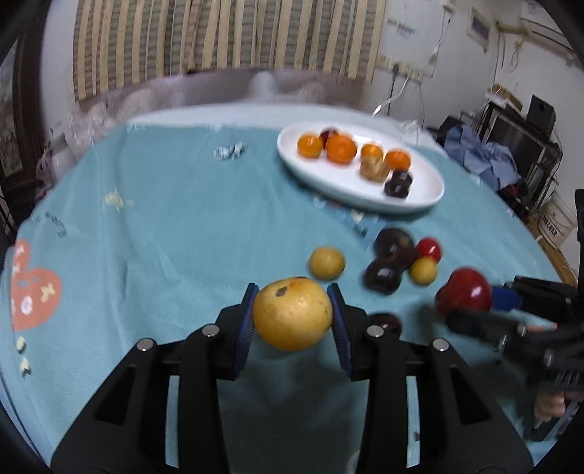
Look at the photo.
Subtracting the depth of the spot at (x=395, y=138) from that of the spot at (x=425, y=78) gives four hundred thirty-four millimetres.
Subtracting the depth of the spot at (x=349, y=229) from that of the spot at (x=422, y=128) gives eight hundred eighty-six millimetres.
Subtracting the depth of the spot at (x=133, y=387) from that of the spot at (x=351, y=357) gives twenty-six millimetres.
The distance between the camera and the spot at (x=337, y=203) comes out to two hundred forty-nine millimetres.
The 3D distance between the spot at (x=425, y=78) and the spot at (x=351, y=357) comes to one thousand four hundred fifty-seven millimetres.
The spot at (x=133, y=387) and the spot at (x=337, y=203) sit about two hundred forty-two millimetres from each other.
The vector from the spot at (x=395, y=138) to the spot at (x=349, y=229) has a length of three hundred eighty-five millimetres.
